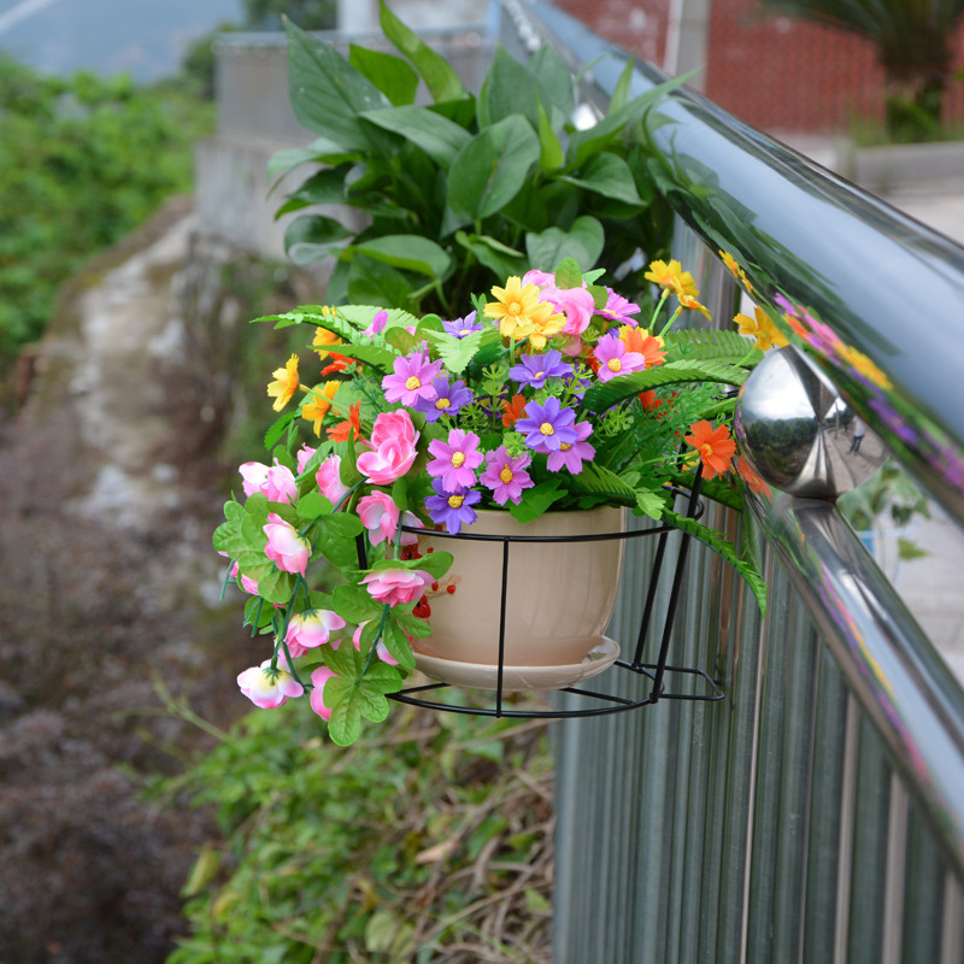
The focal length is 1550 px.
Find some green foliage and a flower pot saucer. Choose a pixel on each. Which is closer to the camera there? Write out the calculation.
Green foliage: pixel (460, 175), depth ~ 156.3 cm
Flower pot saucer: pixel (521, 672), depth ~ 118.8 cm
Compare the depths: 118.8 < 156.3
Closer: flower pot saucer
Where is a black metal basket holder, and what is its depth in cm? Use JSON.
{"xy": [624, 665], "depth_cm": 120.9}
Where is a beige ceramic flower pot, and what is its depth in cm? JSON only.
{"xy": [534, 593], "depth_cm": 118.2}
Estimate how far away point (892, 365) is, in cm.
77.5
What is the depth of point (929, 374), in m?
0.75
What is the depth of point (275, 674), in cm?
117.5
